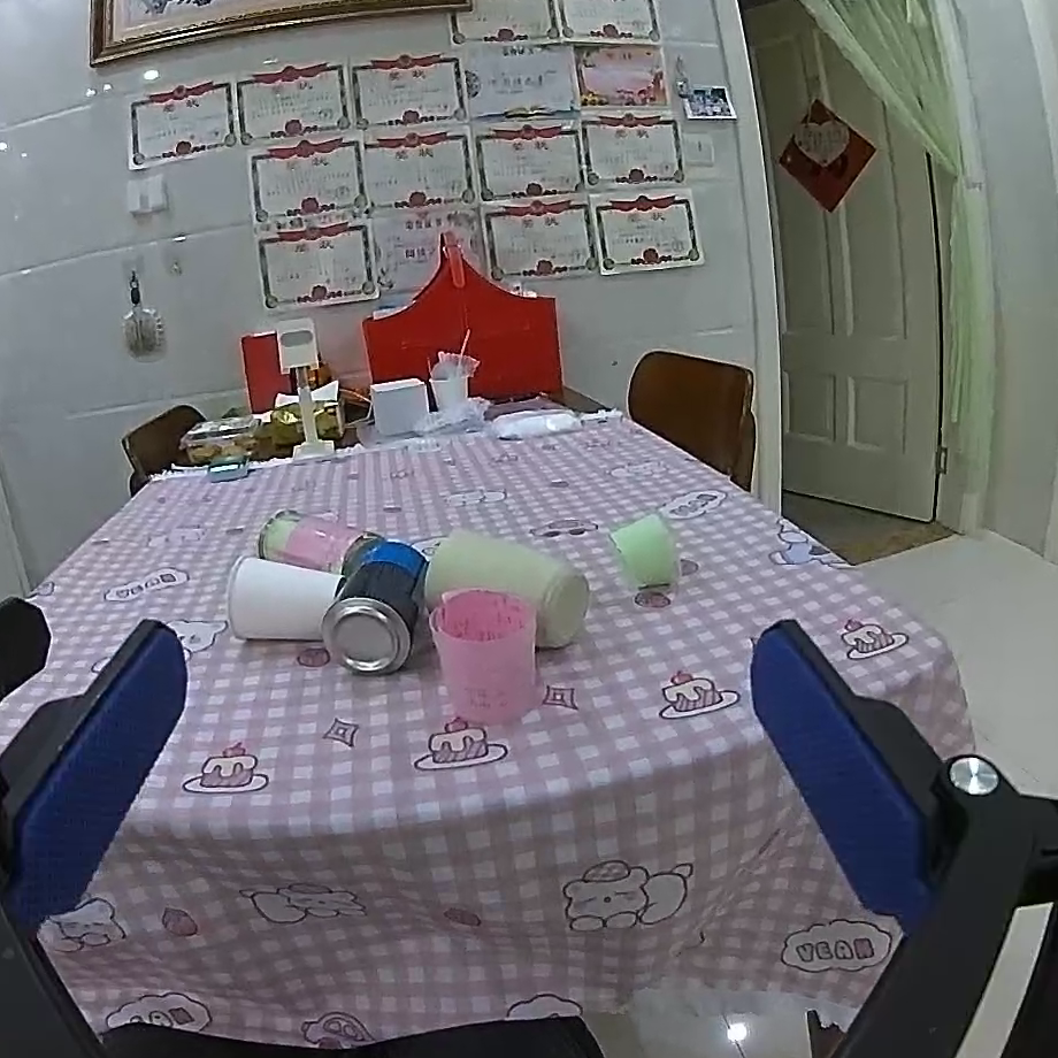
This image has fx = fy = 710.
Operator: The white paper cup seen at <274, 599> is the destination. Which way should the pink cup seen at <478, 630> be pushed: left or right?
Robot: left
Operator: Quick check: is the pink cup seen at <478, 630> more than 10 cm wide? (yes/no)
Robot: no
